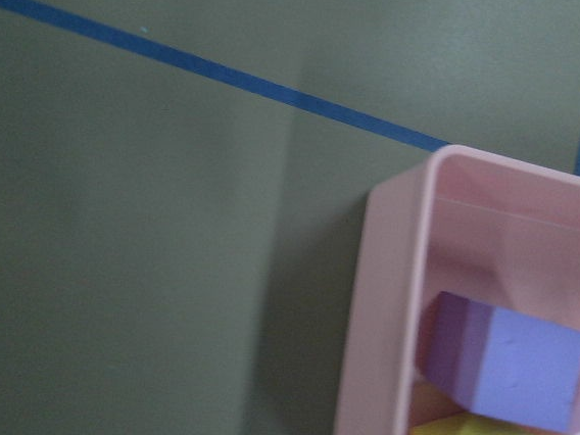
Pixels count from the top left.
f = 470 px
> What's the distance from my viewpoint to the point at x=406, y=114?
32.1 centimetres
> Distance from camera to the point at x=557, y=350: does it exceed 60 centimetres?
nope
> Checking: how far is the point at x=68, y=89 from the point at x=557, y=350?
32.3 centimetres
> How far is the point at x=0, y=153 from me, looking through this camera?
28.0 centimetres
